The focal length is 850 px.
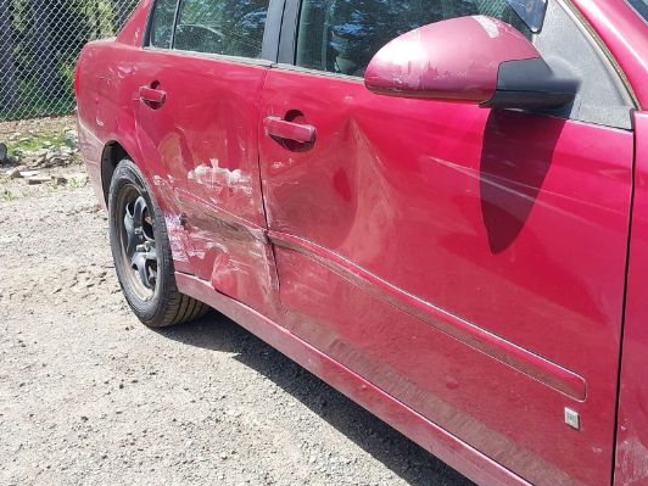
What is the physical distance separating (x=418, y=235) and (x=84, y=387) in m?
1.86

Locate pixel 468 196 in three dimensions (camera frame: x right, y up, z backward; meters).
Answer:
(0.32, 0.10, -1.89)

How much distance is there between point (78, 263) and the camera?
16.1ft

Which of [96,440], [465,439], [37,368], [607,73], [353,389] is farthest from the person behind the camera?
[37,368]

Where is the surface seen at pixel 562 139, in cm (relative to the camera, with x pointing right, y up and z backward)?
(48, 21, -169)

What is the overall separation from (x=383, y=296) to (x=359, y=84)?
575 millimetres

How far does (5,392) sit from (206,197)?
44.8 inches

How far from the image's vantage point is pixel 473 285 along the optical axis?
6.27ft

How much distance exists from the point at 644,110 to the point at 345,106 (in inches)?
35.4

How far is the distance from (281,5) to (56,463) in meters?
1.67

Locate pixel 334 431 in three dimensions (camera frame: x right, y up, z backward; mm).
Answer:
(37, -656, -2987)

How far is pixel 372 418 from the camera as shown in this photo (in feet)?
10.1

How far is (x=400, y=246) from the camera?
2.13 meters

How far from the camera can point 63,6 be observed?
12395mm

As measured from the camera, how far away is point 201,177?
3.09 meters

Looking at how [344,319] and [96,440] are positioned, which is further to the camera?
[96,440]

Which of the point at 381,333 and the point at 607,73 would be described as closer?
the point at 607,73

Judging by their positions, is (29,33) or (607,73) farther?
(29,33)

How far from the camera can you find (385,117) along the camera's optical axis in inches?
84.5

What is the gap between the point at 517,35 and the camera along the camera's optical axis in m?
1.78

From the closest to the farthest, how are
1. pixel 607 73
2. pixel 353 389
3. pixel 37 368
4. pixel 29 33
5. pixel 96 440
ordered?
pixel 607 73, pixel 353 389, pixel 96 440, pixel 37 368, pixel 29 33

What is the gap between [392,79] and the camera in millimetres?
1820

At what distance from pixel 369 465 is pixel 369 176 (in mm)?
1061
